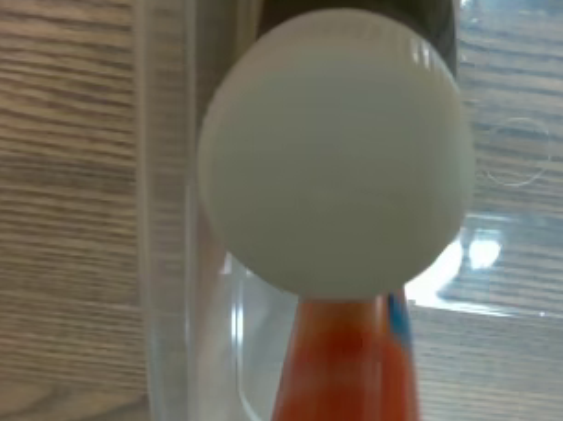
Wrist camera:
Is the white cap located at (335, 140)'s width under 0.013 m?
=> No
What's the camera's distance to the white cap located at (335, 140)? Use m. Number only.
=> 0.06
